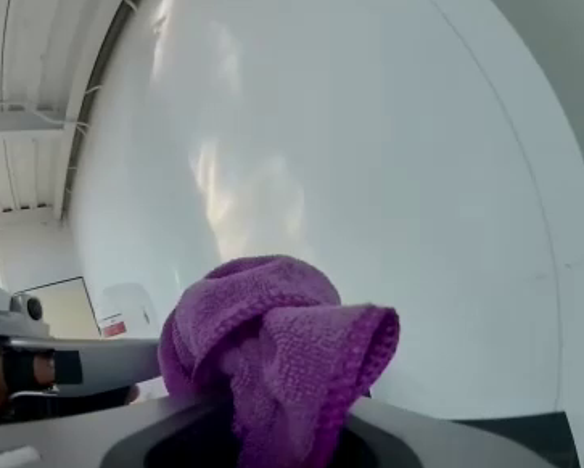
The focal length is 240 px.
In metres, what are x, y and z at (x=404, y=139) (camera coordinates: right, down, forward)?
(0.209, -0.180, 0.427)

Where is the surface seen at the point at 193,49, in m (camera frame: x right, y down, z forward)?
(-0.336, -0.672, 0.738)

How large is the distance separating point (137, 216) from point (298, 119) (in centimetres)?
100.5

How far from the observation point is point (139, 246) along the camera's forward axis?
1.167 metres

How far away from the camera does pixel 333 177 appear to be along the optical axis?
51.4 centimetres

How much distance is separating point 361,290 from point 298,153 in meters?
0.337

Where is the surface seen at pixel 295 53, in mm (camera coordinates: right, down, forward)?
(12, -436, 530)

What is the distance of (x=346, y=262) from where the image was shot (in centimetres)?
51.4

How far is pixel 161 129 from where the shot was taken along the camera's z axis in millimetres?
895

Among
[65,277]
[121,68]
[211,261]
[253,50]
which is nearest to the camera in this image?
[253,50]

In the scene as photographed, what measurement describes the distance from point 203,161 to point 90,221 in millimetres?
1850

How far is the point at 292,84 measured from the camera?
545mm

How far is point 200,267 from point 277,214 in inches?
15.95

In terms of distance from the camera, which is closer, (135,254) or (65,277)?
(135,254)

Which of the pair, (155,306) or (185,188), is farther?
(155,306)

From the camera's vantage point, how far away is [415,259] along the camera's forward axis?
43.3cm

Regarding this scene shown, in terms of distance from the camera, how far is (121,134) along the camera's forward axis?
3.842 ft

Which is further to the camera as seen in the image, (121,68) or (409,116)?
(121,68)

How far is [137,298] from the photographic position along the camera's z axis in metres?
1.192

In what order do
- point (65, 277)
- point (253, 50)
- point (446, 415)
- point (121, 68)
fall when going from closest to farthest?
1. point (446, 415)
2. point (253, 50)
3. point (121, 68)
4. point (65, 277)

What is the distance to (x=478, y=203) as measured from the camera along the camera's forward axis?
36.6 cm

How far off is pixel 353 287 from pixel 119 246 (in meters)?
1.512

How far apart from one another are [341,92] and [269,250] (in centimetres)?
40.6
